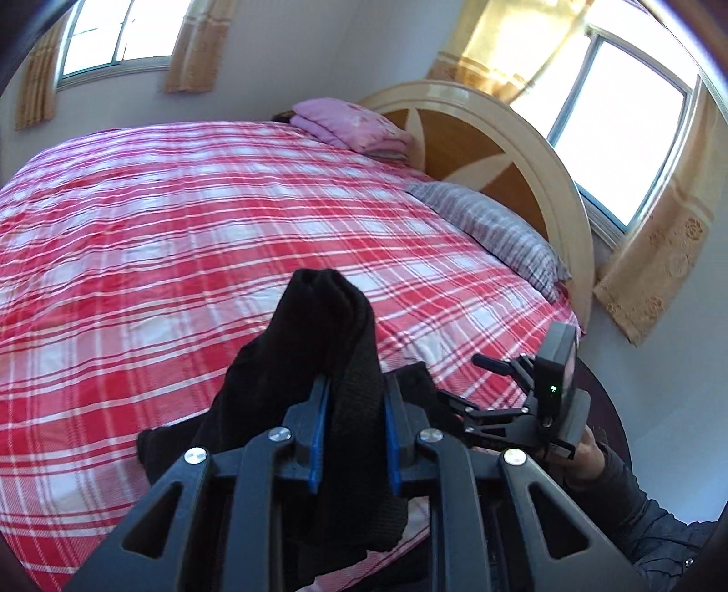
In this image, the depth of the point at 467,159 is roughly 1.04 m.
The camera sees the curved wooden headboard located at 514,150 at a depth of 0.86 m.
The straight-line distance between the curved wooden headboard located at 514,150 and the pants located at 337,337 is 1.18 m.
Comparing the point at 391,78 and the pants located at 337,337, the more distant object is the point at 391,78.
